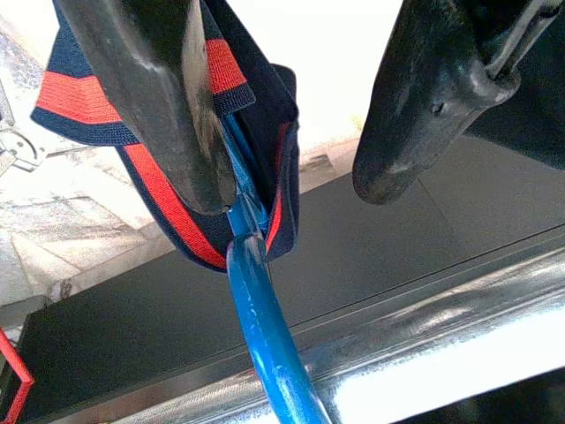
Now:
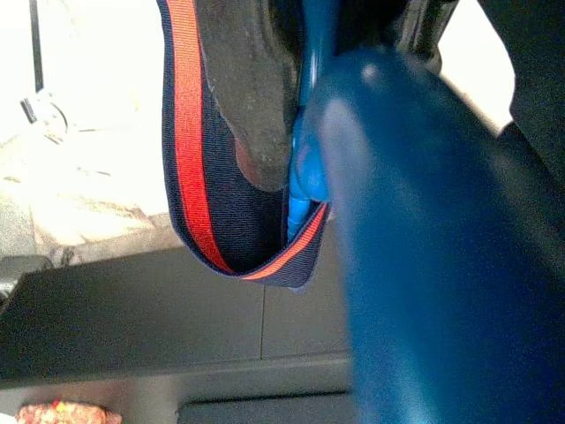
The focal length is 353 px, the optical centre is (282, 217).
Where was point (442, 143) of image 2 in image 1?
moved
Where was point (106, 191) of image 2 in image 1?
[89, 214]
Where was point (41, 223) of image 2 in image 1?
[31, 263]
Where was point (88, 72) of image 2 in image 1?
hidden
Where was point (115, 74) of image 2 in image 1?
hidden
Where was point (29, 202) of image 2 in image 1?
[14, 244]
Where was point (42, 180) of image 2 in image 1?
[22, 219]
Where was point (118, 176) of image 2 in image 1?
[98, 197]
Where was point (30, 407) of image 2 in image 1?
out of view
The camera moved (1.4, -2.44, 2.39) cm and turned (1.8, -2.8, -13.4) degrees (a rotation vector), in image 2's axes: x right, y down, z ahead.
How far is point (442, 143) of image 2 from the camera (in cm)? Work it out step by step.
Same point in image 1: it moved, so can't triangulate
Depth ≈ 5.1 cm
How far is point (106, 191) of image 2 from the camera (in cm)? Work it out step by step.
Same point in image 1: (89, 214)
Lens distortion: small
With the camera's turn undone = (89, 214) rotated by (-1.8, 2.8, 13.4) degrees = (115, 183)
Parallax in x = 115 - 106 = 9 px, too small to triangulate
Depth ≈ 103.9 cm
